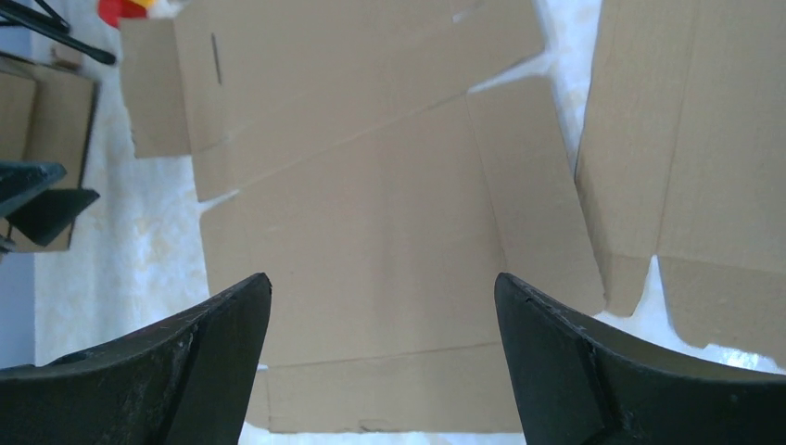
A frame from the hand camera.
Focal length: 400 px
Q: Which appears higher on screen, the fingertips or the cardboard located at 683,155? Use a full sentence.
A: The cardboard located at 683,155 is higher in the picture.
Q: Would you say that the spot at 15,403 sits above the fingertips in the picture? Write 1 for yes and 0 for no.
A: 0.
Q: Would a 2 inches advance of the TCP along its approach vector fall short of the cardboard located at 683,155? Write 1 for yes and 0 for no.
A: 1
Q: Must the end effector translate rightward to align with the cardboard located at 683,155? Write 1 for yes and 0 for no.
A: 1
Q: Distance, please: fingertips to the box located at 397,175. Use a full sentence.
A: The straight-line distance between the gripper tips and the box located at 397,175 is 7.2 inches.
